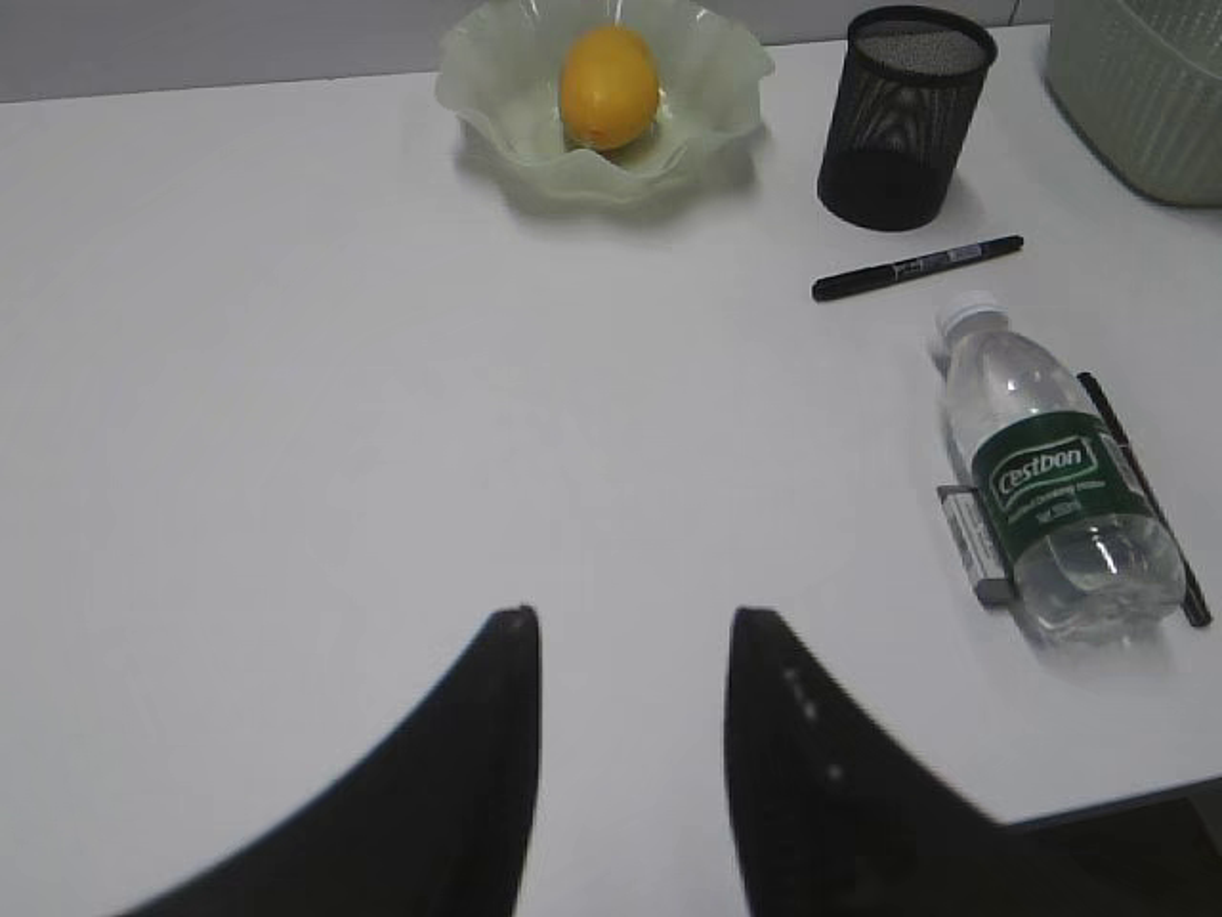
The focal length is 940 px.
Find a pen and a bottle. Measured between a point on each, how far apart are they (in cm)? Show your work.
Pen: at (871, 277), depth ≈ 52.6 cm
Bottle: at (1096, 564), depth ≈ 35.7 cm
Difference in the image plane ≈ 14.0 cm
Depth difference = 52.6 - 35.7 = 16.9 cm
Distance = √(difference in the image plane² + depth difference²) = √(14.0² + 16.9²) = 21.9 cm
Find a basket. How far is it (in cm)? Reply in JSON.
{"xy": [1135, 65], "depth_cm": 57.4}
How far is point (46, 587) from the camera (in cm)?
38.9
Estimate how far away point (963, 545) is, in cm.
41.1
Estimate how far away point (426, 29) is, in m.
0.65
